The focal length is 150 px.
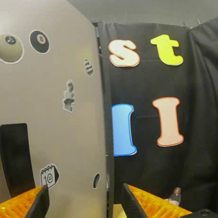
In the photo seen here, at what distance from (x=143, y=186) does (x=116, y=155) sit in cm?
28.0

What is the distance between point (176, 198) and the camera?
1.714 feet

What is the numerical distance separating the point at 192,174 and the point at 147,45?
1.006m

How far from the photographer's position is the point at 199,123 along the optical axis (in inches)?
33.57

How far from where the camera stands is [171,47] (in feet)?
3.166

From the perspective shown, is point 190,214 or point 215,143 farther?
point 215,143

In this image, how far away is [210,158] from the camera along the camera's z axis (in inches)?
31.43

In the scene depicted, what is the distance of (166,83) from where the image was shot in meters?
0.912

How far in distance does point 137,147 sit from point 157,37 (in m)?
0.889

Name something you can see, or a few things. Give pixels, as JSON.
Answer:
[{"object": "black handle", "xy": [15, 158]}, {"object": "small clear bottle", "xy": [175, 196]}, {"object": "grey shoe cabinet door", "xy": [36, 139]}]

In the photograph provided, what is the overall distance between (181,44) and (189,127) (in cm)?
68.7

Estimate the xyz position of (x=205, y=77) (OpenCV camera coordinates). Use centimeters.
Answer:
(67.2, -26.8, 90.7)

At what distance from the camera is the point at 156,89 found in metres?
0.903

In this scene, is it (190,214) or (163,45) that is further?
(163,45)

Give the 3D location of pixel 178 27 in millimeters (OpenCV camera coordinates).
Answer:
(592, -787, 1009)

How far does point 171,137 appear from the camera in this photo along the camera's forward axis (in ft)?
2.771

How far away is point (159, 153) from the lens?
0.828 meters
